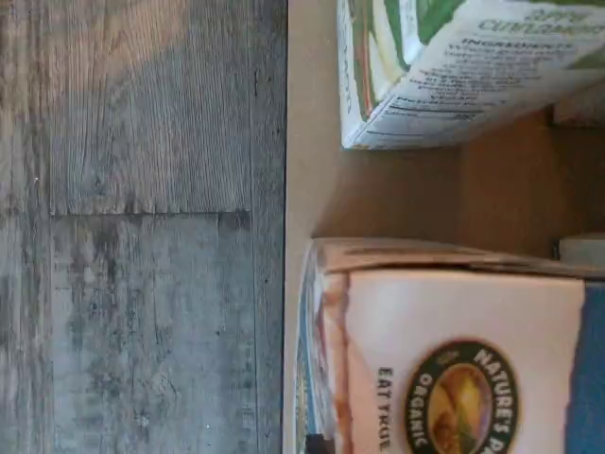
is the green-and-white carton near (444, 76) nearer to camera compared to the pale deck near (313, 189)
True or false?
=> True.
how far the spot at (240, 93) from the green-and-white carton near (444, 76)
Use centimetres.
=> 24.7
need distance the spot at (553, 161) to the spot at (154, 132)
Use centimetres.
=> 24.5
The spot at (154, 132) and the spot at (553, 161): which one is nearer to the camera?
=> spot at (553, 161)
Is it the spot at (215, 265) or the spot at (550, 95) that's closer to the camera?
=> spot at (550, 95)
For this image, determine the depth of the spot at (240, 93). Use centimetres.
=> 37.8
How far is the spot at (550, 95) to the spot at (215, 265) in centimetres?
=> 25.1
Looking at this photo, what's the depth of the spot at (169, 78) in centimetres?
=> 37.7
